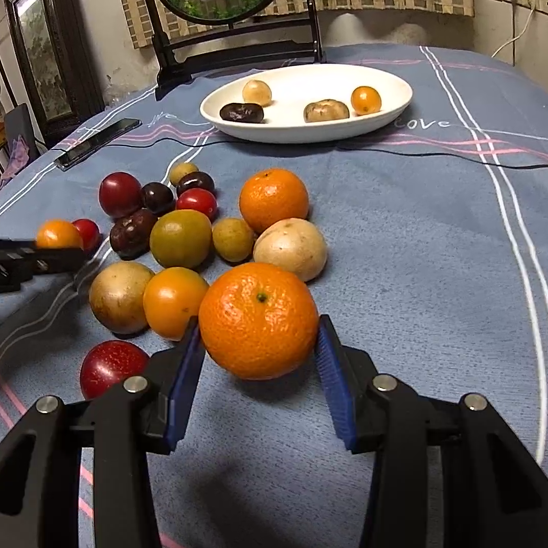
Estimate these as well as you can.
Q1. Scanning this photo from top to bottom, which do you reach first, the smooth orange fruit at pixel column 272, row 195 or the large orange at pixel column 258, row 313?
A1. the smooth orange fruit

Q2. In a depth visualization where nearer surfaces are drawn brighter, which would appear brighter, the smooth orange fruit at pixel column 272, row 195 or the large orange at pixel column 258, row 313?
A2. the large orange

